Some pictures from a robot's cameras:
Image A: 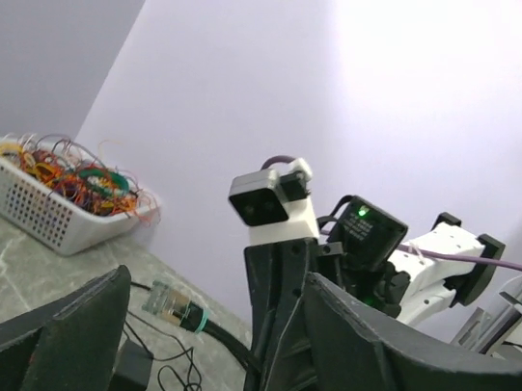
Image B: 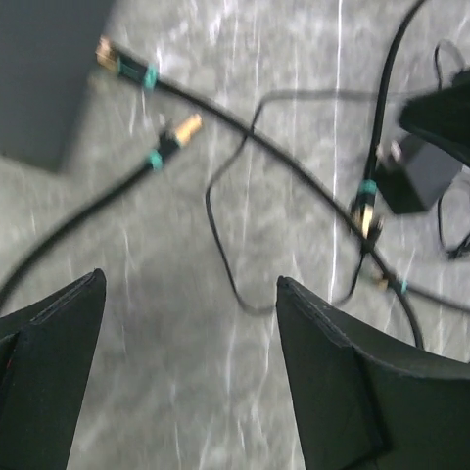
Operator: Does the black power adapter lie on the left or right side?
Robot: right
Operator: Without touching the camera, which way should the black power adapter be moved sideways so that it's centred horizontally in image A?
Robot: right
